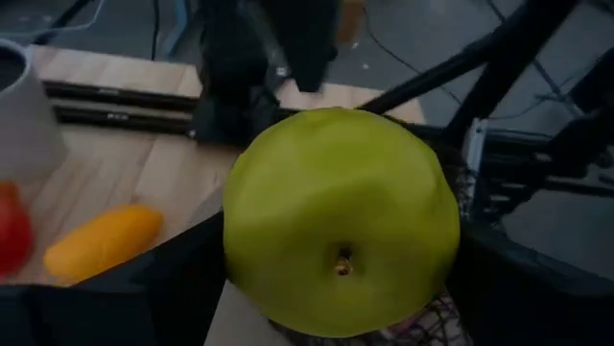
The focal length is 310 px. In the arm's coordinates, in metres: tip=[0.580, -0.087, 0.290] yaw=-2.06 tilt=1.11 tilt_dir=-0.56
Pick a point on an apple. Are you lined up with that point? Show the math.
Apple: pixel (342, 216)
Where the gripper would land if lowered straight down: (337, 230)
Error right in the picture ≈ -0.007 m
Error up in the picture ≈ -0.017 m (as if seen from straight overhead; perspective puts the point's pixel above the landing spot)
Picture right, in the arm's axes = (cos(yaw), sin(yaw)) = (cos(-2.06), sin(-2.06)) = (-0.470, -0.883)
Picture up, in the arm's axes = (-sin(yaw), cos(yaw)) = (0.883, -0.470)
Move = error right × picture right + error up × picture up = -0.007 × (-0.470, -0.883) + (-0.017) × (0.883, -0.470) = (-0.012, 0.014) m
Goal = tip + move = (0.580, -0.087) + (-0.012, 0.014) = (0.568, -0.073) m
Distance to move = √((-0.012)² + 0.014²) = 0.018 m
Lined up (within 0.02 m)? 0.018 < 0.02, so yes
